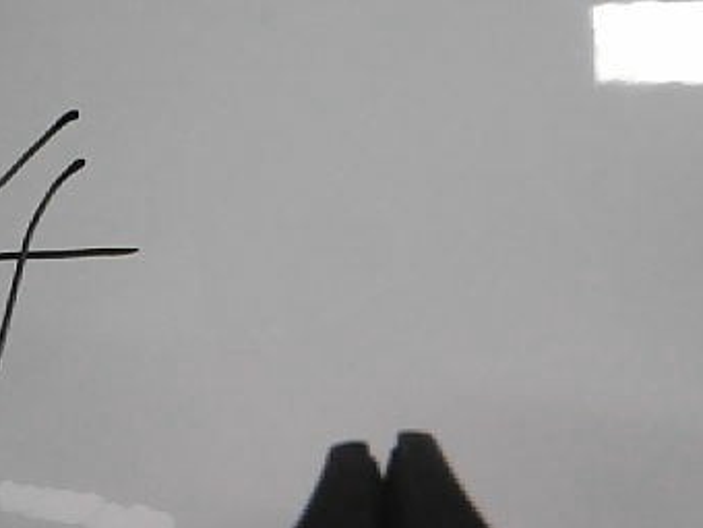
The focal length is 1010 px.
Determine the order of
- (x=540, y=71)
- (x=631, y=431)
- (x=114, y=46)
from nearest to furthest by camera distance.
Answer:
(x=631, y=431)
(x=540, y=71)
(x=114, y=46)

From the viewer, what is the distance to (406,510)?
95 millimetres

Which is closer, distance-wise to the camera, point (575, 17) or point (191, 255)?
point (575, 17)

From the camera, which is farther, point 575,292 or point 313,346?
point 313,346

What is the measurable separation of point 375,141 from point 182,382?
9.8 cm

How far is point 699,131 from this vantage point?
0.933 ft

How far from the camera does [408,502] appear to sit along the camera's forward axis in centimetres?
9.7

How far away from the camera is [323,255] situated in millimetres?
317

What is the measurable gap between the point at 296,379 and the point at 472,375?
0.055 meters

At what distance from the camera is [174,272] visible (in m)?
0.335

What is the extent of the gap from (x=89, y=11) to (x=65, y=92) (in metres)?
0.033

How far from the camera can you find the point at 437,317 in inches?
11.74

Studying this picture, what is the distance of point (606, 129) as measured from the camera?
0.295 meters

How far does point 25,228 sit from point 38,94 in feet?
0.172

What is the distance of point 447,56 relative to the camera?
320 millimetres

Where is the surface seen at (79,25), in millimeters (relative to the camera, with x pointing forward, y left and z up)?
(380, 101, 89)

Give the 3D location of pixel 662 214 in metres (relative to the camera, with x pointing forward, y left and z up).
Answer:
(0.282, -0.088, 0.014)

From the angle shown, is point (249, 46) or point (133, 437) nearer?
point (133, 437)

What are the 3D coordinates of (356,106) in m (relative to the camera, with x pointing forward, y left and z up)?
(0.327, -0.002, 0.051)

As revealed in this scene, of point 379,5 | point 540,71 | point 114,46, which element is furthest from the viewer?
point 114,46

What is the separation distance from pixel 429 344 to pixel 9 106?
190 millimetres

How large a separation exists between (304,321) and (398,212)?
0.044m

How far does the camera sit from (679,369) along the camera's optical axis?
0.884 ft
